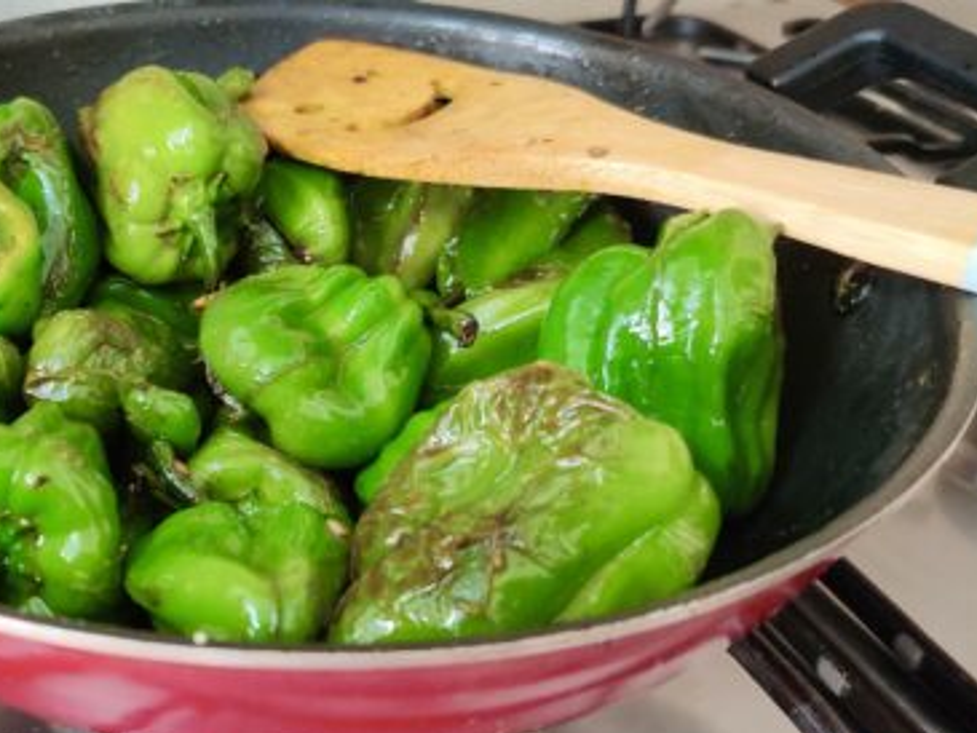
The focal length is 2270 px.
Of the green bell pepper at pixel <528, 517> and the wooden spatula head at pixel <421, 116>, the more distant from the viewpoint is the wooden spatula head.
